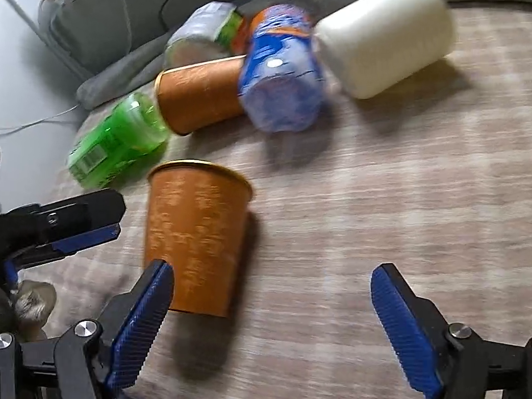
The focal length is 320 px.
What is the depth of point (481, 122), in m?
0.184
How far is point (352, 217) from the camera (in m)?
0.193
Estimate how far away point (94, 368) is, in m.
0.061
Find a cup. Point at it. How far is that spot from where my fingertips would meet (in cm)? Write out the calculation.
Where the fingertips would meet: at (272, 270), depth ≈ 12.9 cm
Cup: at (198, 200), depth ≈ 17.4 cm
Forward = object depth - fingertip depth = 17.4 - 12.9 = 4.5 cm
Right of the fingertips ≈ -4.1 cm
Down from the fingertips ≈ -2.7 cm
Distance = sqrt(forward^2 + right^2 + down^2) = sqrt(4.5^2 + (-4.1)^2 + (-2.7)^2) = 6.7 cm
